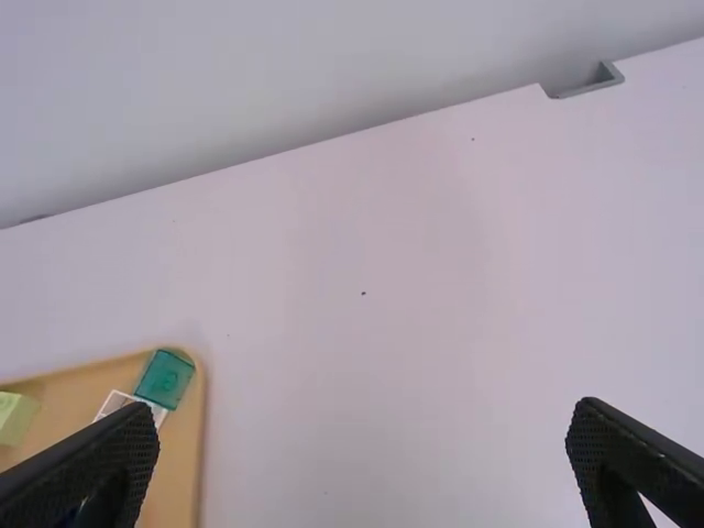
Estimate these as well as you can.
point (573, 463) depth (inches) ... 3.7
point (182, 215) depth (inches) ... 15.9
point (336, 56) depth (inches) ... 14.9
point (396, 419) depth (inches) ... 10.2
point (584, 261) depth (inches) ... 11.4
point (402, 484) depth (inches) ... 9.4
